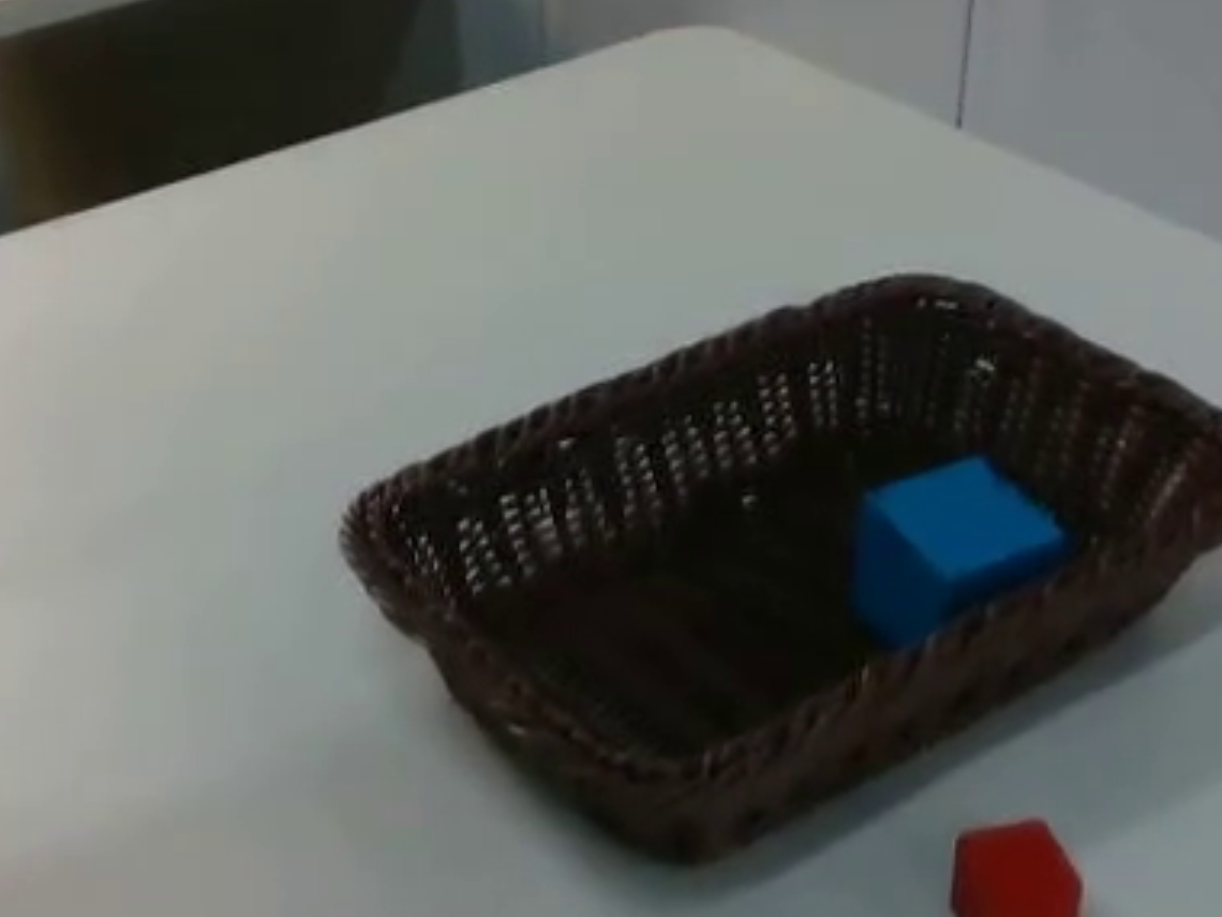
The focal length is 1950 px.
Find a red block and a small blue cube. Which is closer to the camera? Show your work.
Red block: at (1017, 896), depth ≈ 56.7 cm
Small blue cube: at (953, 535), depth ≈ 64.5 cm
Depths: 56.7 < 64.5
Closer: red block
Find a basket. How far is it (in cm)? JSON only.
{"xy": [615, 567], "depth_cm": 72.6}
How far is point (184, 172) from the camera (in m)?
1.74
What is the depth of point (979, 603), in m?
0.64
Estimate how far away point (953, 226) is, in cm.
96.4
